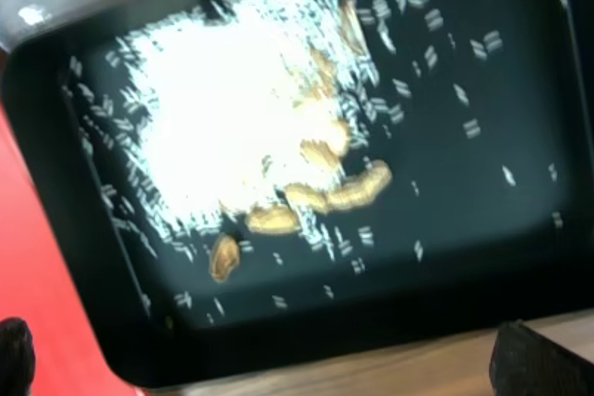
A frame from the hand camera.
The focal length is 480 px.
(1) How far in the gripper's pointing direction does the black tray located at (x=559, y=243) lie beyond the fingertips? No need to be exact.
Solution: around 0.13 m
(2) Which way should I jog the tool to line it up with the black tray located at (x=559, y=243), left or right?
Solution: right
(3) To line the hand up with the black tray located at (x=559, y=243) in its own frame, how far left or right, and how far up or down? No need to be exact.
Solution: 0.15 m to the right / 0.06 m down
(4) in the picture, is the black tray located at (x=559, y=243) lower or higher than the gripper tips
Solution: higher
